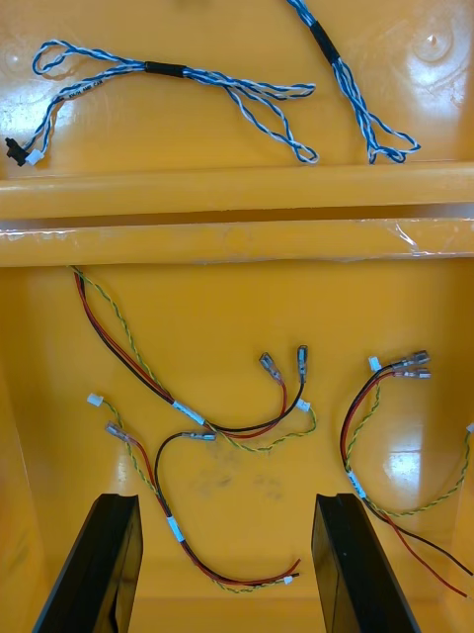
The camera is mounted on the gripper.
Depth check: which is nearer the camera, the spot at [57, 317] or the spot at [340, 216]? spot at [340, 216]
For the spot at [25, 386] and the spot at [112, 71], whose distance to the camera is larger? spot at [25, 386]
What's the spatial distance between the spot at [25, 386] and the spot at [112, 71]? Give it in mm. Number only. 190
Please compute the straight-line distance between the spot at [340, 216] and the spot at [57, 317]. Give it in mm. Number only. 172
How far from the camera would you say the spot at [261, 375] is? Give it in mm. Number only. 242
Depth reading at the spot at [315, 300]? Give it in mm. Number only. 228
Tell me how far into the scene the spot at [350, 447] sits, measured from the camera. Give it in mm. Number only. 255
